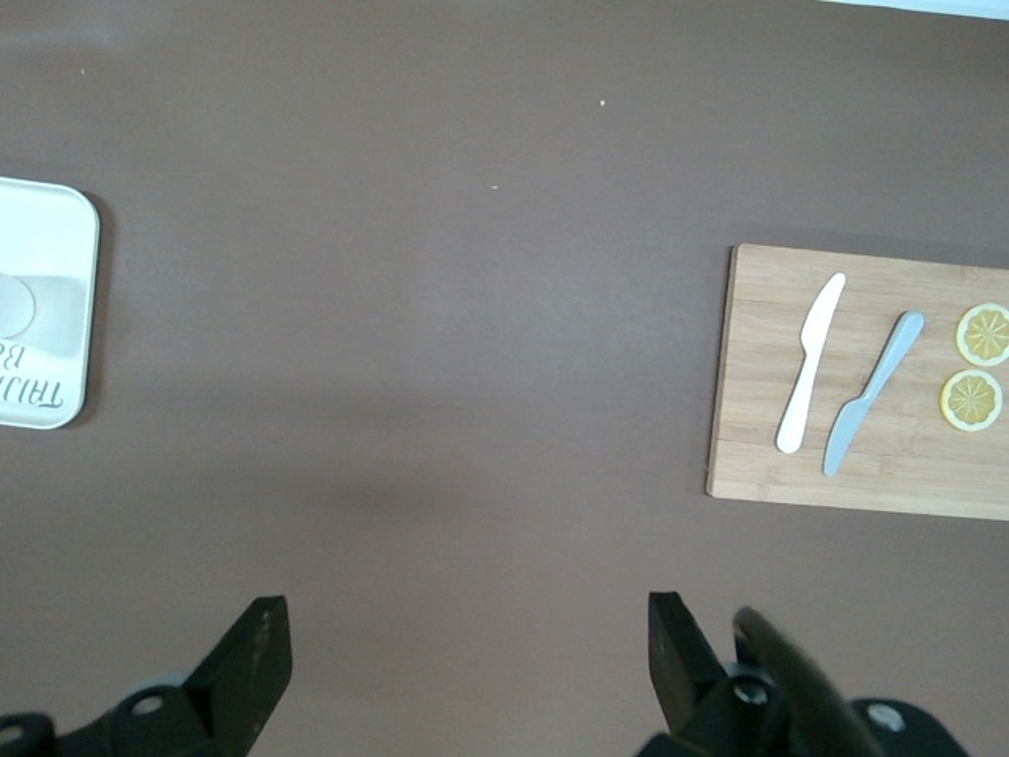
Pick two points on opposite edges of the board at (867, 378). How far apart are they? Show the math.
Real size ≈ 23.8 cm
Endpoints: (857, 509), (877, 257)
Apparent size = sqrt((877 - 857)^2 + (509 - 257)^2) = 253 px
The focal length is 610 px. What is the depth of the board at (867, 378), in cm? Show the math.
Distance from the camera = focal length * real size / apparent size = 610 * 23.8 / 253 = 57.4 cm
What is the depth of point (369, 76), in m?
0.555
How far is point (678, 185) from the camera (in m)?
0.569
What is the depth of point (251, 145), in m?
0.555
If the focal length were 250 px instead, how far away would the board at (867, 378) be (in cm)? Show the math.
Distance from the camera = focal length * real size / apparent size = 250 * 23.8 / 253 = 23.5 cm
